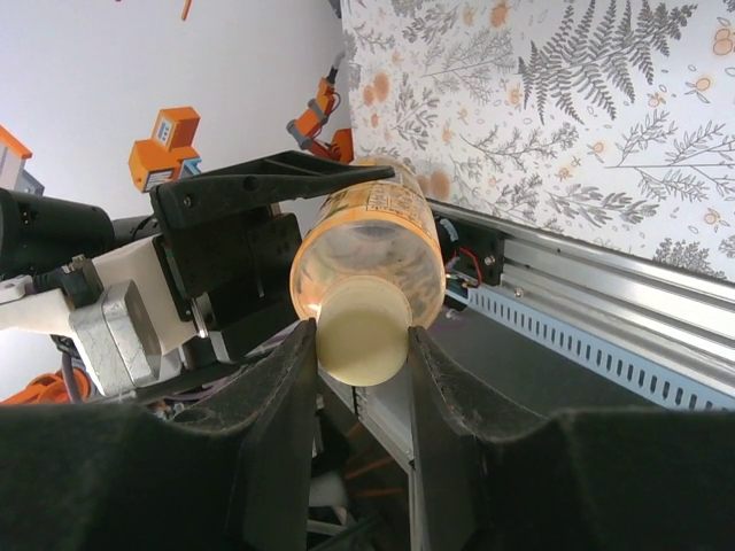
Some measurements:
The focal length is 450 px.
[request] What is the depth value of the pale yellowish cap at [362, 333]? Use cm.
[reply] 14.1 cm
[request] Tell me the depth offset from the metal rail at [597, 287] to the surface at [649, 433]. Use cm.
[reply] -40.3 cm
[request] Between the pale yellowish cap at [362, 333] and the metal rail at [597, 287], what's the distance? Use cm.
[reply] 37.0 cm
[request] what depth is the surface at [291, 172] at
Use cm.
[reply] 25.6 cm
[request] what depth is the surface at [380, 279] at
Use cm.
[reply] 15.0 cm
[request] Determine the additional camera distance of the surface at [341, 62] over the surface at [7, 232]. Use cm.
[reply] 56.4 cm
